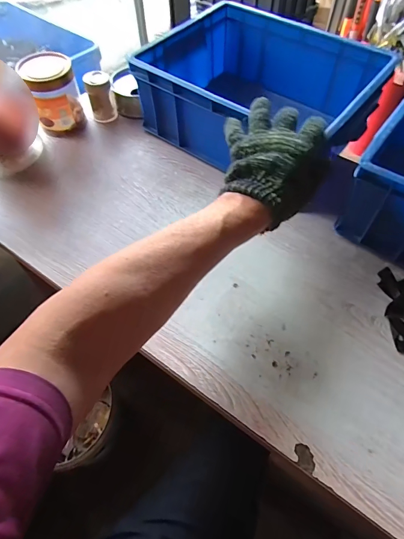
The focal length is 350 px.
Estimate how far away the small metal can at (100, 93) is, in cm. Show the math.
Edge pixels: (93, 70), (108, 122)
Real size: about 10.0 cm
Size in pixels = sqrt((108 - 93)^2 + (122 - 70)^2) = 54 px
Depth = focal length * real size / size in pixels = 350 * 10.0 / 54 = 64.8 cm
